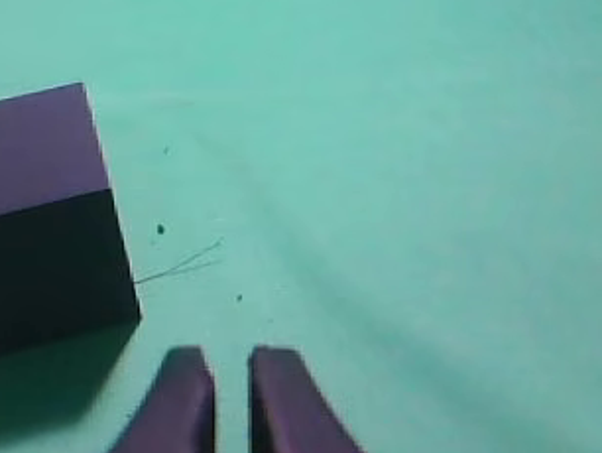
### Which is at less depth: the spot at pixel (227,316) or the spot at pixel (191,81)?
spot at pixel (227,316)

### How far away does the spot at pixel (524,158) sit from the point where this was shot, in centimetres? Number only.
34.4

### Range to the spot at pixel (416,428), in centimetres? Number only.
26.9

### Could you work out the distance between the spot at pixel (524,158) and the spot at pixel (191,81), in centimetres? Number only.
13.6

### Can you tell if the spot at pixel (142,22) is closer to the camera than the spot at pixel (549,138)? (Y/N)
N.

### Estimate how far the spot at pixel (465,282) lies from the spot at pixel (416,428) in the physical scene. Measure in centimetres. Number only.
5.5

